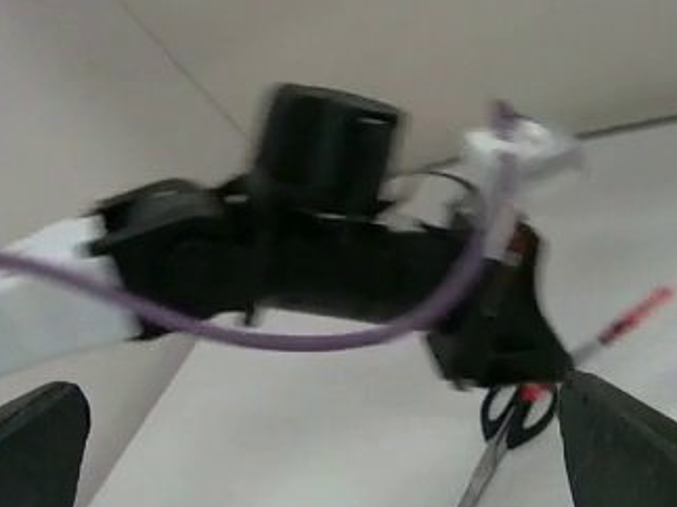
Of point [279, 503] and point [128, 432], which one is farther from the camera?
point [128, 432]

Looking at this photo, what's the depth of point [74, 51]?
about 996 millimetres

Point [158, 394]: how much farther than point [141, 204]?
about 588 millimetres

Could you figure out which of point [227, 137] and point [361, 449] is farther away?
point [227, 137]

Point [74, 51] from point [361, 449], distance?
about 604 millimetres

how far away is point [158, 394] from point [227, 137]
about 357 millimetres

